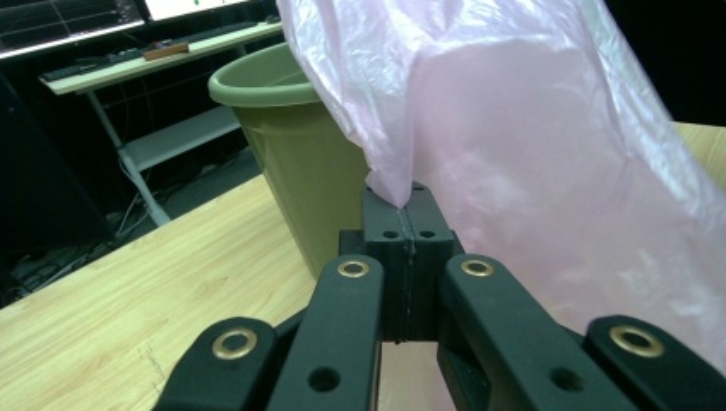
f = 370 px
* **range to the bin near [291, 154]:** 247 mm.
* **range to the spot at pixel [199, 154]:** 2211 mm.
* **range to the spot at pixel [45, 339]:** 358 mm.
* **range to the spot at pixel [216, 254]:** 429 mm.
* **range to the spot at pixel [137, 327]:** 351 mm.
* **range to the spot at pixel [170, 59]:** 1395 mm.
